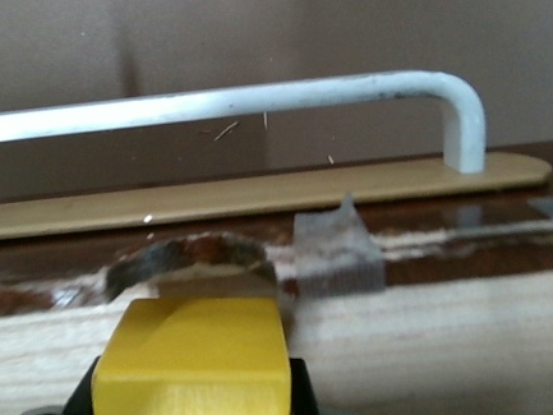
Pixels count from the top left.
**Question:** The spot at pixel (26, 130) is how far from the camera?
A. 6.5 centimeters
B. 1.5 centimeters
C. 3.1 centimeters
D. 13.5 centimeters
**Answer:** D

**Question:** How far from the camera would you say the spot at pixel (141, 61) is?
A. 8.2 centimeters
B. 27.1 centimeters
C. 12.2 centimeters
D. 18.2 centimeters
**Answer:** B

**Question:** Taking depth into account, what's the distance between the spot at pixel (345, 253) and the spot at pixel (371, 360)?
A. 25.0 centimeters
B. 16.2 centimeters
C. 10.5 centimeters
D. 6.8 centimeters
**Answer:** C

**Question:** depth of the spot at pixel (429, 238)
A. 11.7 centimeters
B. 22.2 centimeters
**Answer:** A

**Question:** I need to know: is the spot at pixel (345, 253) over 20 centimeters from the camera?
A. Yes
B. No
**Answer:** B

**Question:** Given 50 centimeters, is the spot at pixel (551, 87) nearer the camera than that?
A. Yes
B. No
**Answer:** A

